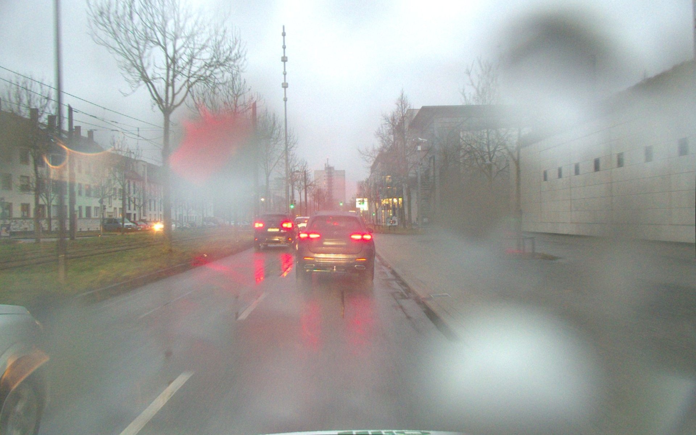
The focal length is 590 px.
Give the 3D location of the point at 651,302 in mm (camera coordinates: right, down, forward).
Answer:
(4603, 1303, 9047)

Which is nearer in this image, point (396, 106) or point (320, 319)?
point (320, 319)

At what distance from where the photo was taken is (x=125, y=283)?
39.4 feet

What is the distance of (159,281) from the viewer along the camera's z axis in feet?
44.5

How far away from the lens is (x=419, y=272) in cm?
1592

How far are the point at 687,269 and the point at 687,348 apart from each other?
8169 millimetres

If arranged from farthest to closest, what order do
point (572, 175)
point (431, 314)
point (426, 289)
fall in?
1. point (572, 175)
2. point (426, 289)
3. point (431, 314)

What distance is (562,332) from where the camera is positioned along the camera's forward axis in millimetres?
7265

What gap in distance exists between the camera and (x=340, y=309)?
1274cm

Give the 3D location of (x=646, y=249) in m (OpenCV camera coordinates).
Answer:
(9.54, 1.12, 19.08)

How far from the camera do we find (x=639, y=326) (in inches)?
289

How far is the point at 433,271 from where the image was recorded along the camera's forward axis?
1550 centimetres

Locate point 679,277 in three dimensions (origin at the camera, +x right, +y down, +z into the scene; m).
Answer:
(6.64, 1.24, 11.92)

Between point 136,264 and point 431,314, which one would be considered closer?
point 431,314

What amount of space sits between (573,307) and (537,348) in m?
2.75

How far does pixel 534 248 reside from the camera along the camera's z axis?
19.1 m

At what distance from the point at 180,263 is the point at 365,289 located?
22.3 feet

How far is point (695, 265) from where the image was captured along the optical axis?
13765 millimetres

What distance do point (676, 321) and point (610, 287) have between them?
3439 mm

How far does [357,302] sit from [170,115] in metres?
10.4

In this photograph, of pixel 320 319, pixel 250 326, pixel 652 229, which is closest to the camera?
pixel 250 326

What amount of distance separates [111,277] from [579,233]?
25.1 metres

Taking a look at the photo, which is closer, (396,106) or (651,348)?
(651,348)
